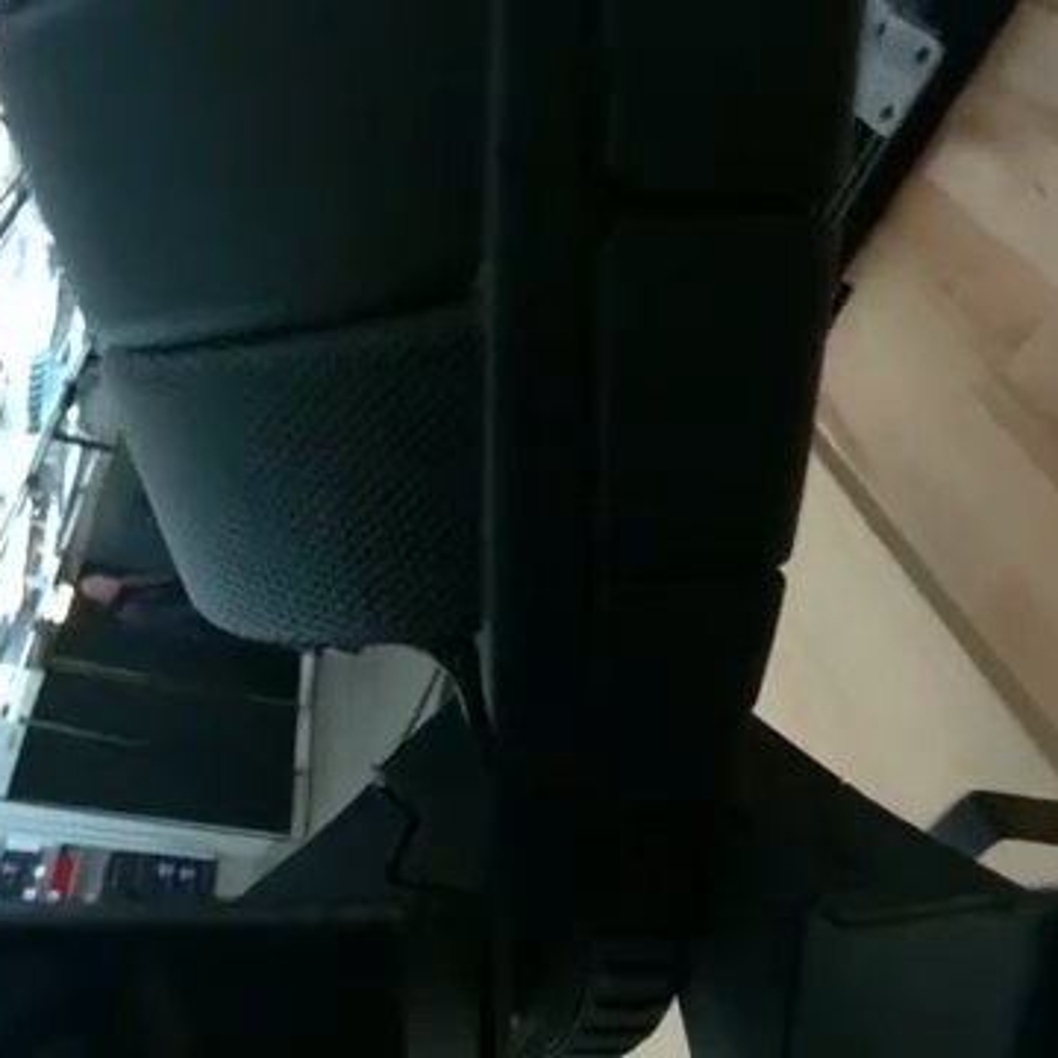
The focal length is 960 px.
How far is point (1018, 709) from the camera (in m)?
0.218
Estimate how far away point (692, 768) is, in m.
0.074
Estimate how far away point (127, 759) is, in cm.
529.1
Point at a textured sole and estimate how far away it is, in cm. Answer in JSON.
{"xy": [310, 445], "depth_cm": 6.9}
